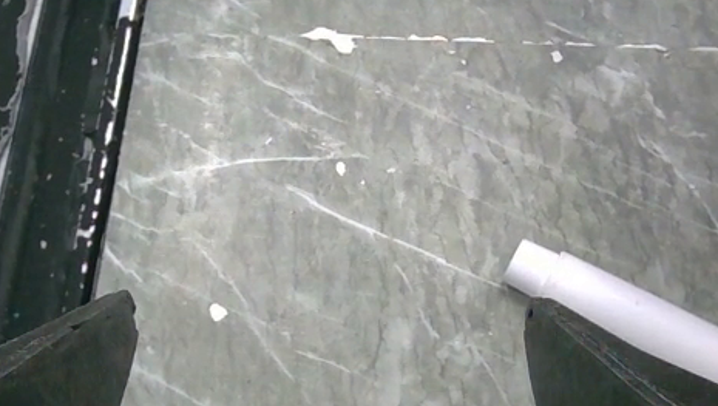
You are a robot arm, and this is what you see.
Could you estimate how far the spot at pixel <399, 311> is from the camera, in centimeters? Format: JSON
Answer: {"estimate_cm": 36.2}
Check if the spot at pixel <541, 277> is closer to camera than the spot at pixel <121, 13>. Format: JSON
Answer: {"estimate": true}
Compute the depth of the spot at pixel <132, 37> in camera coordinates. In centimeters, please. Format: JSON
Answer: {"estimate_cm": 42.2}
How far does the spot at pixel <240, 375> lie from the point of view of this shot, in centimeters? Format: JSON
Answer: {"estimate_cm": 35.8}
